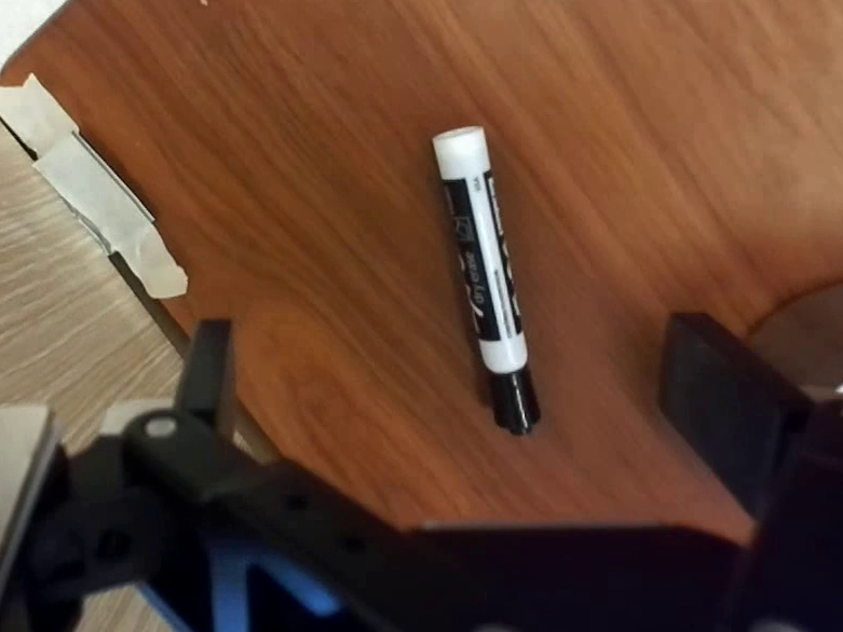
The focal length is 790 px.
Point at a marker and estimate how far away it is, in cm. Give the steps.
Location: (460, 146)
Edges: (457, 130), (518, 433)
Size in pixels = sqrt((518 - 457)**2 + (433 - 130)**2) = 309 px
Physical size ~ 12.2 cm
Depth = focal length * physical size / size in pixels = 790 * 12.2 / 309 = 31.2 cm
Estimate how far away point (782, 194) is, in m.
0.283
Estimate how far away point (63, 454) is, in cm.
11.1
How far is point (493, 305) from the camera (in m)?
0.296
